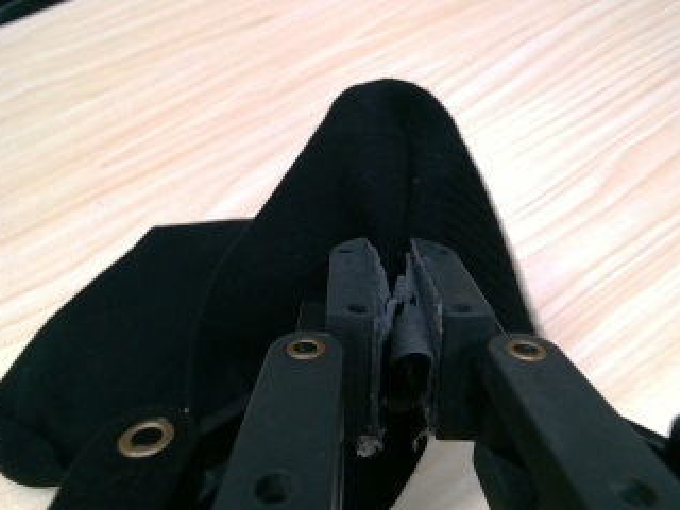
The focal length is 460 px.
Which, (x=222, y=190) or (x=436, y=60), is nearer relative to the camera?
(x=222, y=190)

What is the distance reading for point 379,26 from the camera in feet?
0.997

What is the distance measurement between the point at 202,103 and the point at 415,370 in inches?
9.66

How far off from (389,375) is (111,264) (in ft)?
0.602

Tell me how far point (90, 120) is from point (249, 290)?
222 mm

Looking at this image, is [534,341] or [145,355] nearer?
[534,341]

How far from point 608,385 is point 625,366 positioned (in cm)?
1.2

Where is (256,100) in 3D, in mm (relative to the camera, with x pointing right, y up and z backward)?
(-50, 93, -279)

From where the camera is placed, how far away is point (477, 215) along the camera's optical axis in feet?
0.417

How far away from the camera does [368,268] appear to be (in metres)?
0.100

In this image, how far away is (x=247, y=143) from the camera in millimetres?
263

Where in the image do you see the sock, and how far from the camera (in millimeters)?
[379,181], 124 millimeters

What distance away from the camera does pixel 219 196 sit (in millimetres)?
247

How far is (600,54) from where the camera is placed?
27.4 centimetres

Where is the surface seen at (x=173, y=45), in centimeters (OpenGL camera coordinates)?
(-11.2, 14.1, -31.2)

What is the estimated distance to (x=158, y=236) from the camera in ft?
0.767

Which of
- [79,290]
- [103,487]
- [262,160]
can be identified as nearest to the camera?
[103,487]

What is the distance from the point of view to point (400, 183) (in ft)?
0.409
